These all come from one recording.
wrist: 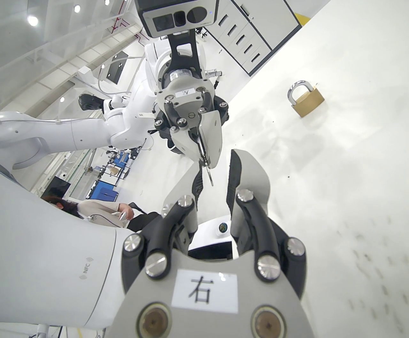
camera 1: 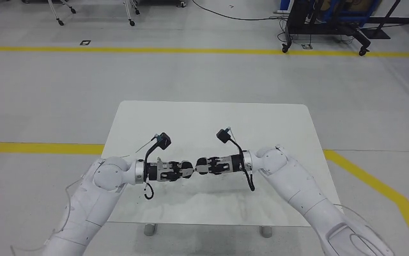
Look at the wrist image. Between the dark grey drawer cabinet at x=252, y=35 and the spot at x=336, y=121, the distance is 199.9 cm.
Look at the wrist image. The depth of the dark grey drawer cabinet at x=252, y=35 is 164.6 cm.
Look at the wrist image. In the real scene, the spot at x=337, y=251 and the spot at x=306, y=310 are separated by 7.5 cm, point to point.
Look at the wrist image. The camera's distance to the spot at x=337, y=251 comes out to 16.1 cm.
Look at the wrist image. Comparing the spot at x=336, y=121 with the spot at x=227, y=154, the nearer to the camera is the spot at x=336, y=121.
